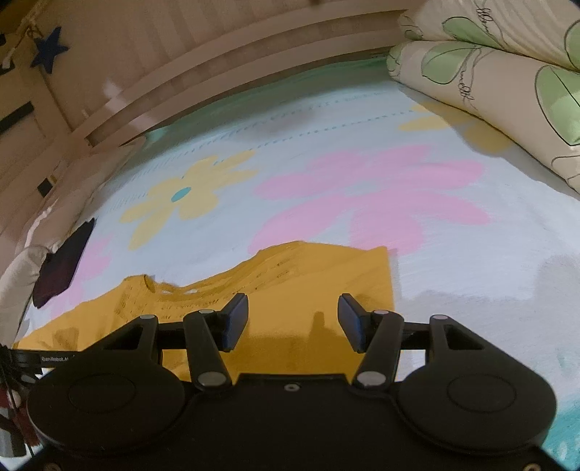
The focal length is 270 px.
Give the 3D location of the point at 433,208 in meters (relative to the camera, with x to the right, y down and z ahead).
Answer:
(0.144, -0.032, 0.256)

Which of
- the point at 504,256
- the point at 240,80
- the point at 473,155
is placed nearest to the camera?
the point at 504,256

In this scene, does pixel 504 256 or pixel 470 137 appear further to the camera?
pixel 470 137

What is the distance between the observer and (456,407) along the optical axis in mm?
42

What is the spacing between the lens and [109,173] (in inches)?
32.45

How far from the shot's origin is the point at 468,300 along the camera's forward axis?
0.18 m

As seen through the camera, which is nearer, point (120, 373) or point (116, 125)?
point (120, 373)

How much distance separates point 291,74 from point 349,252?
0.83m

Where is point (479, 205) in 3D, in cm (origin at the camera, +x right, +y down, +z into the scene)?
(19.3, -3.6, 23.4)

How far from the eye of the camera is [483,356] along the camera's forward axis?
5.6 centimetres

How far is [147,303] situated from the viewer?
0.978ft

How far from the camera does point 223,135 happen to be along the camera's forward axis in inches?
25.03

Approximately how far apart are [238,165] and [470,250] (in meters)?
0.41

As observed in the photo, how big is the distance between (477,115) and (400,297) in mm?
330

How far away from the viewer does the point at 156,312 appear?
0.922 ft

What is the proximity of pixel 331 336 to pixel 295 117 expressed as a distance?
49.5cm

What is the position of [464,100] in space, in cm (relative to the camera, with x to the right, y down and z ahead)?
(26.7, -21.7, 32.4)

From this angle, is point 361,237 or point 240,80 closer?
point 361,237

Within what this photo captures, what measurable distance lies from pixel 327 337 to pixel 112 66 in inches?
48.79

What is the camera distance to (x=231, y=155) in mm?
528

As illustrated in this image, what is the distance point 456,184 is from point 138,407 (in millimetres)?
327

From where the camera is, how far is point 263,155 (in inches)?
18.74

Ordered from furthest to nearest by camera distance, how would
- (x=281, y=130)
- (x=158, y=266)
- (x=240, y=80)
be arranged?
(x=240, y=80) → (x=281, y=130) → (x=158, y=266)
